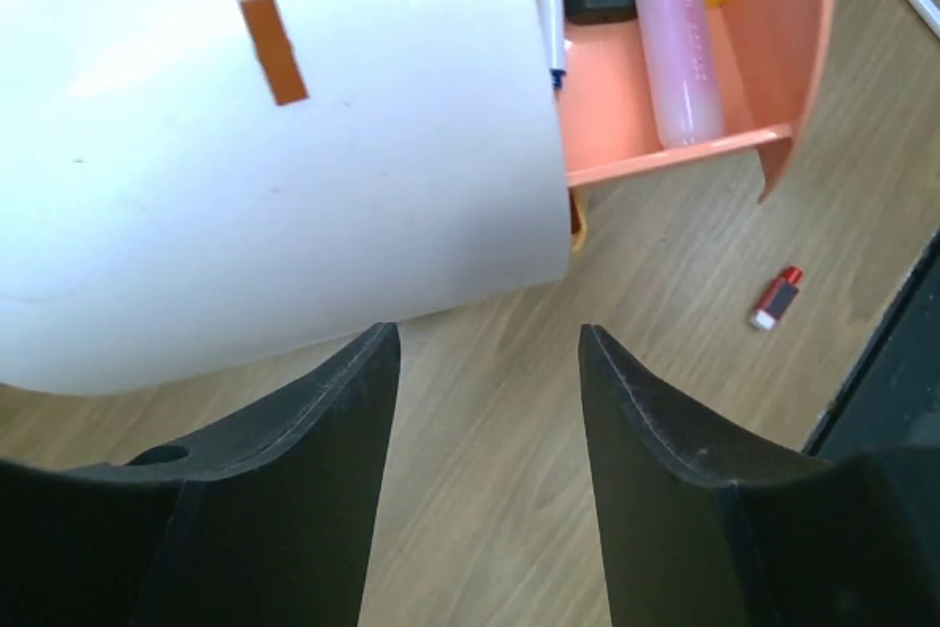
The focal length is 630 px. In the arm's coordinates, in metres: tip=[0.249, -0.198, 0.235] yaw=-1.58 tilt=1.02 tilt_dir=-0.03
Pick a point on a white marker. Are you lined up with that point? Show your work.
White marker: pixel (931, 13)
Going straight down, the gripper lands at: (493, 344)
Gap right in the picture ≈ 0.275 m
Gap up in the picture ≈ 0.207 m
Picture right, in the arm's axes = (cos(yaw), sin(yaw)) = (cos(-1.58), sin(-1.58)) = (-0.009, -1.000)
Picture up, in the arm's axes = (-sin(yaw), cos(yaw)) = (1.000, -0.009)
Move = gap right × picture right + gap up × picture up = 0.275 × (-0.009, -1.000) + 0.207 × (1.000, -0.009) = (0.205, -0.277) m
Goal = tip + move = (0.249, -0.198) + (0.205, -0.277) = (0.454, -0.475) m
Distance to move = √(0.205² + (-0.277)²) = 0.345 m
Lined up (within 0.02 m)? 0.345 ≥ 0.02, so no
